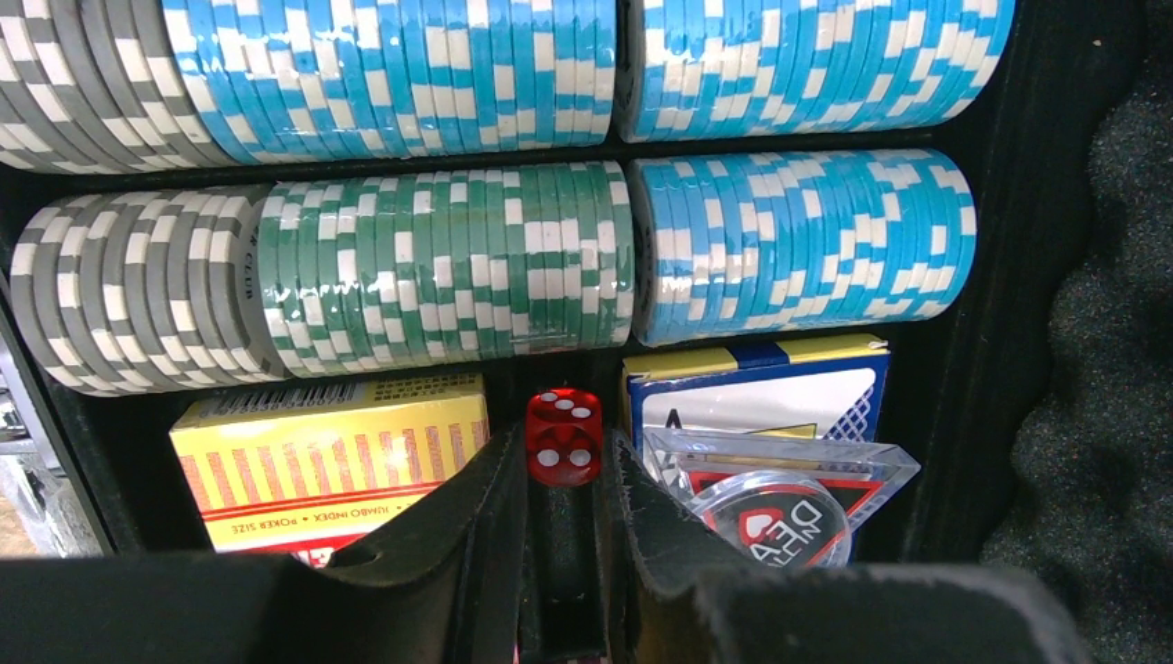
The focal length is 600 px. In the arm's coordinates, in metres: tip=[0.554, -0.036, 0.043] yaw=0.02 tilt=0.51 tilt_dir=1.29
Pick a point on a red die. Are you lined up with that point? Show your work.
Red die: pixel (563, 418)
Where the gripper would land: (563, 434)
Gap right in the picture ≈ -0.002 m
Gap up in the picture ≈ 0.011 m
Picture right, in the arm's axes = (cos(yaw), sin(yaw)) = (cos(0.02), sin(0.02)) = (1.000, 0.020)
Picture up, in the arm's axes = (-sin(yaw), cos(yaw)) = (-0.020, 1.000)
Move = gap right * picture right + gap up * picture up = -0.002 * (1.000, 0.020) + 0.011 * (-0.020, 1.000) = (-0.002, 0.011) m
New position = tip + move = (0.554, -0.036) + (-0.002, 0.011) = (0.552, -0.025) m
Distance to move = sqrt((-0.002)^2 + 0.011^2) = 0.011 m
Lined up (within 0.02 m)? 0.011 < 0.02, so yes
